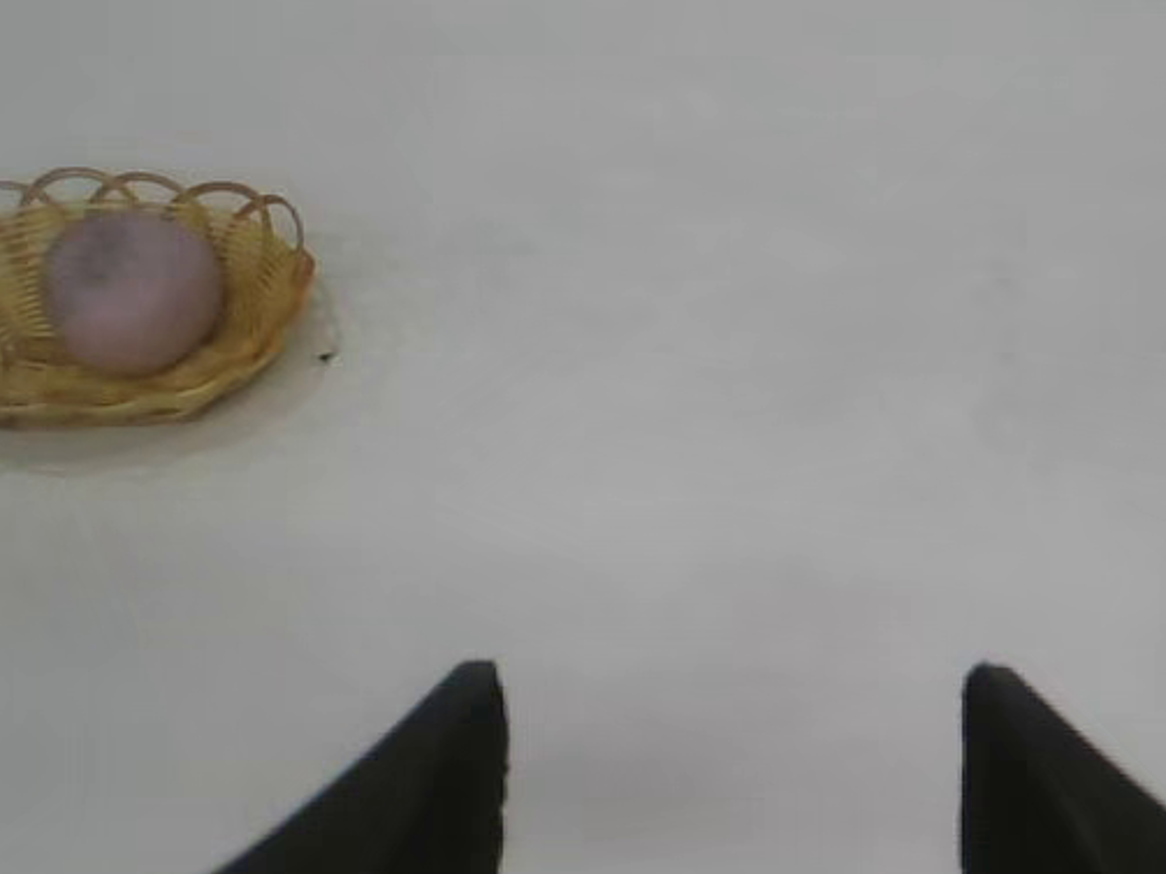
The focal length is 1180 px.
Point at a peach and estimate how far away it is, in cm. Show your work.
Position in the image: (135, 290)
Edge pixels: (134, 209), (134, 374)
Span in pixels = 374 - 209 = 165 px
Physical span: about 6.5 cm
Distance = focal length * physical span / span in pixels = 1180 * 6.5 / 165 = 46.5 cm
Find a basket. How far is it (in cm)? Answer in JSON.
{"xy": [263, 290], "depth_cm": 47.0}
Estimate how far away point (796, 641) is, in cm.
39.0
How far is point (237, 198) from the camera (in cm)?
54.2
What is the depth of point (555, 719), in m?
0.373
